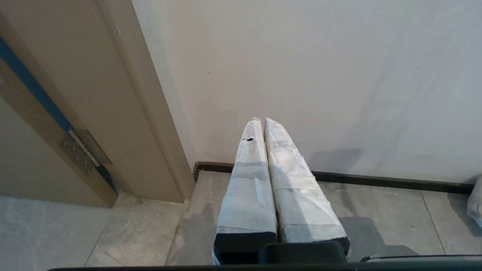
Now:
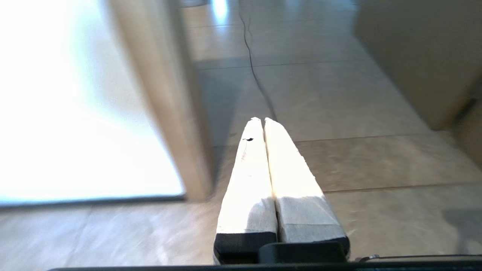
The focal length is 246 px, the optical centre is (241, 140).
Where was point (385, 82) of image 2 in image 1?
hidden
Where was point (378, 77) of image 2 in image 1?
hidden
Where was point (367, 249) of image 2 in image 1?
out of view
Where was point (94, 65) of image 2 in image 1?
out of view
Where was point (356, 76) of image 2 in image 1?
hidden
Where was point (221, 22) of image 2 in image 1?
hidden
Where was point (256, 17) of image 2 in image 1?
hidden
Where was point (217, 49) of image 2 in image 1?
hidden
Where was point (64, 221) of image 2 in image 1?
out of view
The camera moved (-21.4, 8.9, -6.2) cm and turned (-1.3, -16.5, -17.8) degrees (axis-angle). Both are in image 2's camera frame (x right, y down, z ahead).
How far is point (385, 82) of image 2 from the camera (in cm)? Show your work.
Match in image 1: hidden, so can't triangulate
Depth ≈ 132.6 cm
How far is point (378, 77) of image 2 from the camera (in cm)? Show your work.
Match in image 1: hidden, so can't triangulate
Depth ≈ 136.1 cm
